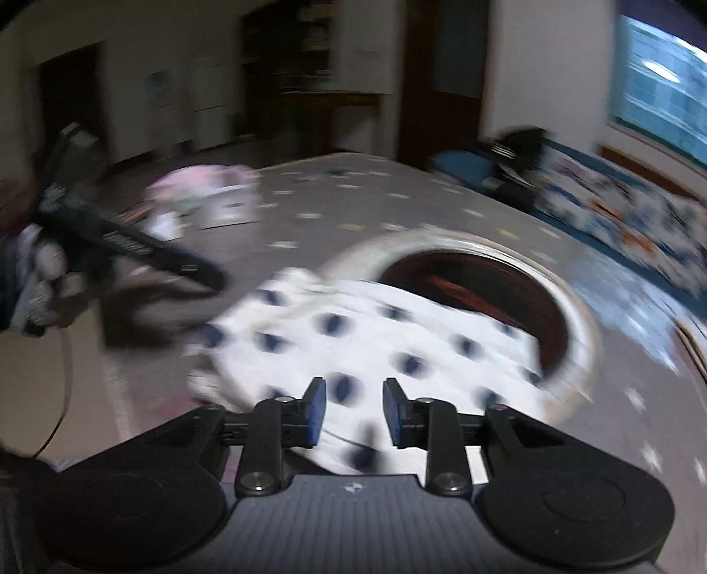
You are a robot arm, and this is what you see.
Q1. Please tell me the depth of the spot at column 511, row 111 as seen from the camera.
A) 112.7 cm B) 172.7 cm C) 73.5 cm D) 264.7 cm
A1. B

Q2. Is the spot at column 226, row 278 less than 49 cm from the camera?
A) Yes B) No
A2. A

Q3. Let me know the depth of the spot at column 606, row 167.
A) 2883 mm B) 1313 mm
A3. B

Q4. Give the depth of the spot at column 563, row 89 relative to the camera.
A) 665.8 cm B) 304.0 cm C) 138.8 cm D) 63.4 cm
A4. C

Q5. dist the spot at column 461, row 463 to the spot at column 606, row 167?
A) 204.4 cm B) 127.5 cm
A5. A

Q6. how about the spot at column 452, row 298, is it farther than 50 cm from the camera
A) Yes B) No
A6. B

